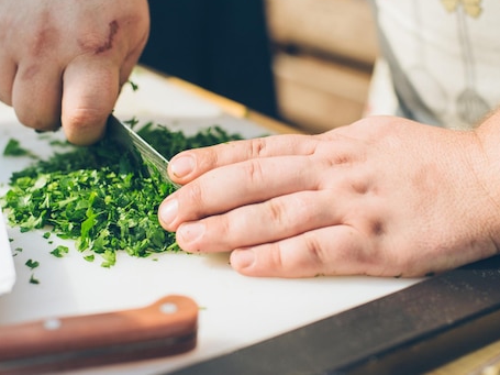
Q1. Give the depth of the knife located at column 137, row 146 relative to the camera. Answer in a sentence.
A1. That's 64.0 centimeters.

